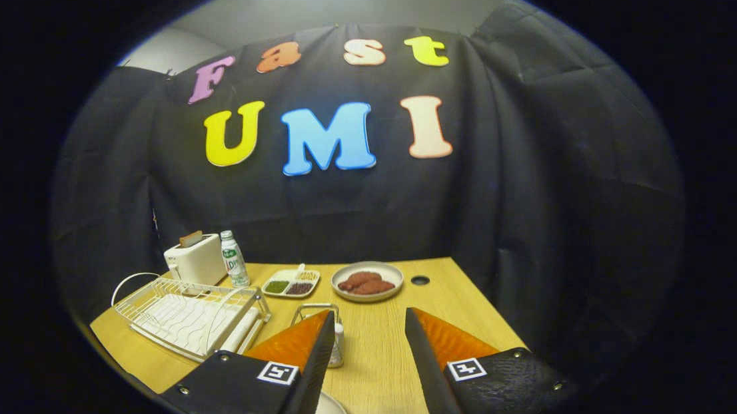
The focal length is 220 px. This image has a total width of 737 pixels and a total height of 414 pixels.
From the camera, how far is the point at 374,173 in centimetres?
77.2

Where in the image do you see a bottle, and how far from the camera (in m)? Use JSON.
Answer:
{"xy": [232, 259], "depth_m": 0.522}

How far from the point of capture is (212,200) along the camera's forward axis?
2.481 feet

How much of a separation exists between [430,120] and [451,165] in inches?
8.26

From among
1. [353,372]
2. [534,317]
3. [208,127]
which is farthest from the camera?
[208,127]

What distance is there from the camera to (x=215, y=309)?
382 millimetres

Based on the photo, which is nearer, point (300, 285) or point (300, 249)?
point (300, 285)

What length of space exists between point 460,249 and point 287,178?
0.73 meters

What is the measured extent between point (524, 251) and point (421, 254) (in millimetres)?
395

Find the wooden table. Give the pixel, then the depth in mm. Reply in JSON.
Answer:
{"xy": [379, 378], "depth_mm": 229}

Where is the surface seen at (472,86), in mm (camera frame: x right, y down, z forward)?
(428, -599, 703)

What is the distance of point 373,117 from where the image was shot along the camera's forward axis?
0.75 metres

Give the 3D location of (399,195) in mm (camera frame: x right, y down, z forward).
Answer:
(110, -49, 776)

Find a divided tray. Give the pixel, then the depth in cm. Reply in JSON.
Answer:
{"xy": [290, 283], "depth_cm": 56.0}

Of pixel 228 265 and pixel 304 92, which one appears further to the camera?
pixel 304 92

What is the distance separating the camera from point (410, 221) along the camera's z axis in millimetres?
782

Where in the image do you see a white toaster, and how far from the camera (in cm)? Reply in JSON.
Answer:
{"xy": [195, 259], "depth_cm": 46.0}

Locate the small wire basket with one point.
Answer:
[314, 308]

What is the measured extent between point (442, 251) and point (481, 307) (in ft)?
1.32

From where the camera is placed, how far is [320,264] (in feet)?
2.63

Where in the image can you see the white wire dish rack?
(186, 313)

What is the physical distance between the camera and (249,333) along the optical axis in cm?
31.4

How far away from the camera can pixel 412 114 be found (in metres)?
0.74
